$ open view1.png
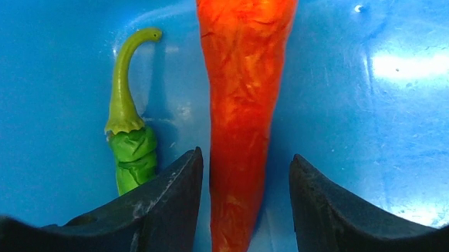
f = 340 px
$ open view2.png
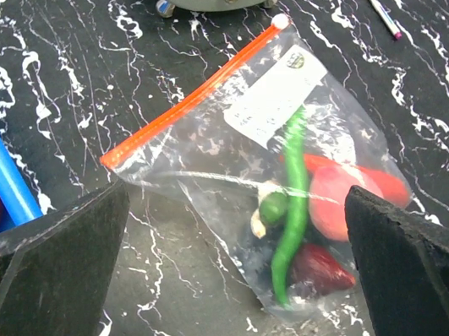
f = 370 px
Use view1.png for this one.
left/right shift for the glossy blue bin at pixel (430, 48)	3.0 inches right
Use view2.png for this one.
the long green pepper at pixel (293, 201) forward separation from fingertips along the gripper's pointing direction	4.3 inches
